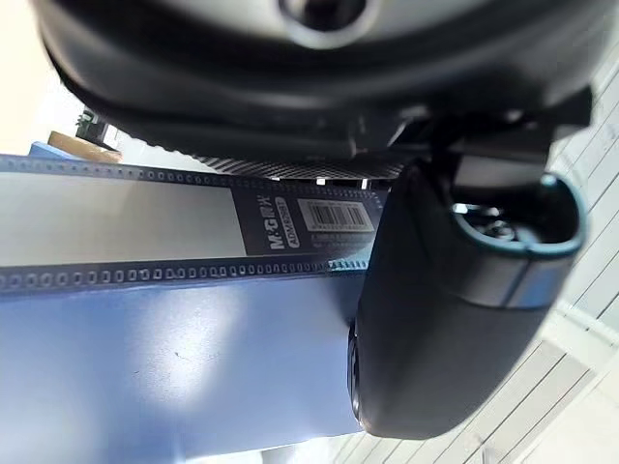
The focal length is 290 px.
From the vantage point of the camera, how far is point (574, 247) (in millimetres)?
42

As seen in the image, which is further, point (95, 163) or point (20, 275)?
point (95, 163)

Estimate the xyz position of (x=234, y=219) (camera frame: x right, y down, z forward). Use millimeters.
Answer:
(-28, -8, 92)

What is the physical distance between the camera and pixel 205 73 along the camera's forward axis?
4.4cm

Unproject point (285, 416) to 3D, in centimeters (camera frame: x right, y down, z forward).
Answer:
(-1.6, 8.0, 13.4)

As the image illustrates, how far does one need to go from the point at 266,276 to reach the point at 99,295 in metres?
0.041

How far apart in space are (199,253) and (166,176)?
0.030 m

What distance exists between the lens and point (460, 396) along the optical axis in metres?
0.064

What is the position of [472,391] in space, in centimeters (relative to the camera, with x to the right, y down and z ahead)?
(3.3, 3.2, 6.3)

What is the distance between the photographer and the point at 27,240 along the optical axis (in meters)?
0.072

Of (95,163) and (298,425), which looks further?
(298,425)

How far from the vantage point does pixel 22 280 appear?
6.8cm

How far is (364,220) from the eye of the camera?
0.106 metres

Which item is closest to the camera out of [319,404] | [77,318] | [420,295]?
[420,295]

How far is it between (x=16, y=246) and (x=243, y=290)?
0.056 m

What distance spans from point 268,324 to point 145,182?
0.059 m

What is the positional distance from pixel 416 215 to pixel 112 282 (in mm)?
75

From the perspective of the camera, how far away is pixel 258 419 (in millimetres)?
130

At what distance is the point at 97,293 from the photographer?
71mm

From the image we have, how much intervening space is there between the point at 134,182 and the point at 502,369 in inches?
4.24

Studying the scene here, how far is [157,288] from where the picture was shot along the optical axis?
0.075m

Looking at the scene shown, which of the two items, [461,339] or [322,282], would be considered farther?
[322,282]

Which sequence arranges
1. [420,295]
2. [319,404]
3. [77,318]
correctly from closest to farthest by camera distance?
[420,295] < [77,318] < [319,404]
